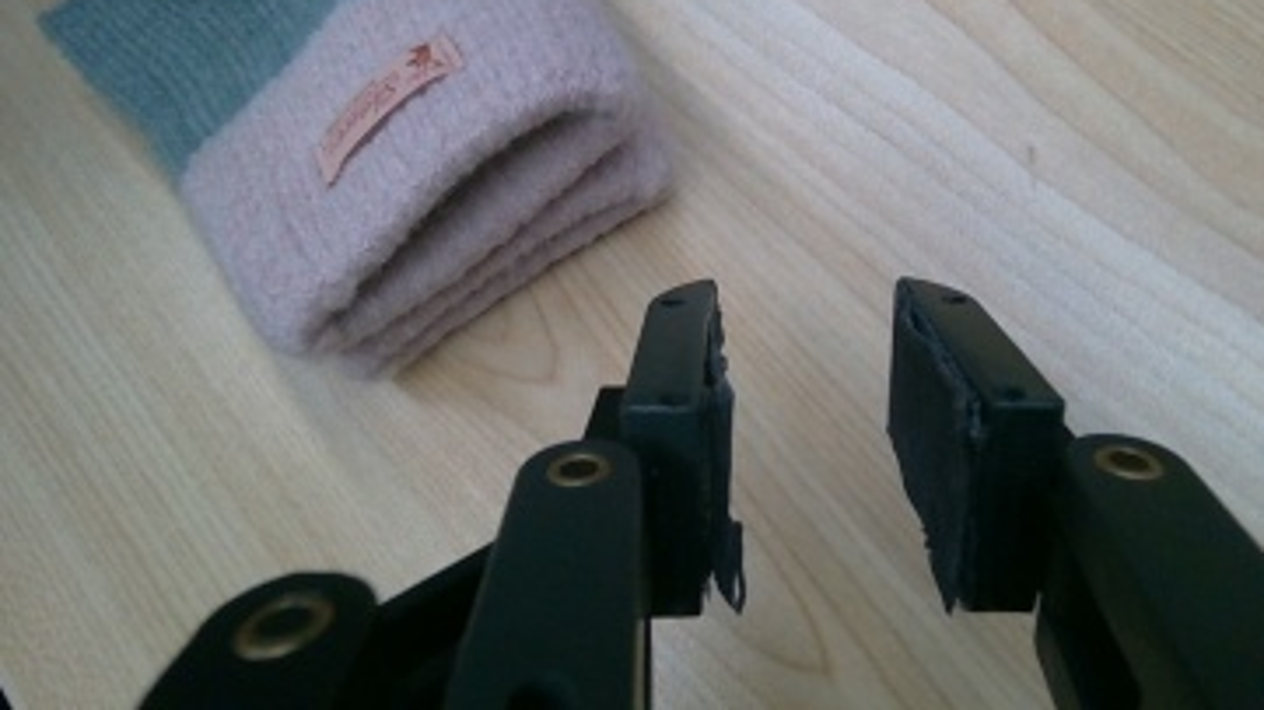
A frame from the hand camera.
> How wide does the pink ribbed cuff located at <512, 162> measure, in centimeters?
about 8cm
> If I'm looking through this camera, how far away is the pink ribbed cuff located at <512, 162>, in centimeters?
about 13cm
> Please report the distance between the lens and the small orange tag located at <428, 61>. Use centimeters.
about 13cm
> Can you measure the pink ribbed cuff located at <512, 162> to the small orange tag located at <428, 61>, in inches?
about 1in
